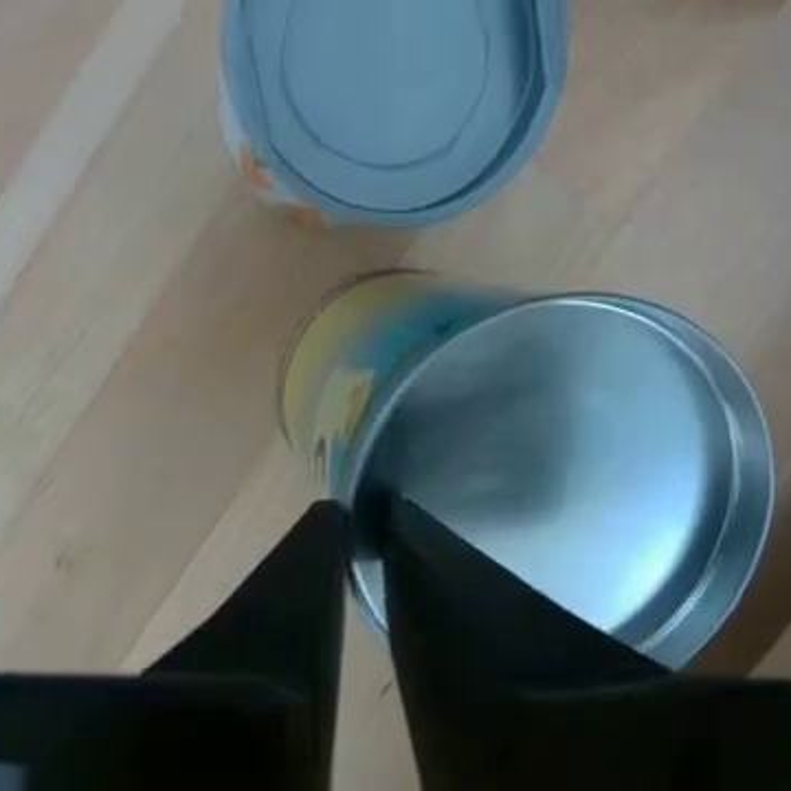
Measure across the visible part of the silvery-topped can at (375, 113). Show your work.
Physical size ≈ 6.4 cm
Opposite edges: (220, 113), (552, 113)
Size in the image = 552 − 220 = 332 px
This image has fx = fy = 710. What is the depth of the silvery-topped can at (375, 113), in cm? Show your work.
Distance from the camera = focal length × physical size / size in the image = 710 × 6.4 / 332 = 13.7 cm
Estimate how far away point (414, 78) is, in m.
0.138
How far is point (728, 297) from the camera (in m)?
0.209
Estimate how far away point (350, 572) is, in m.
0.105
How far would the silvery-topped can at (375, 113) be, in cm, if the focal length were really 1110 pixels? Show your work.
Distance from the camera = focal length × physical size / size in the image = 1110 × 6.4 / 332 = 21.4 cm
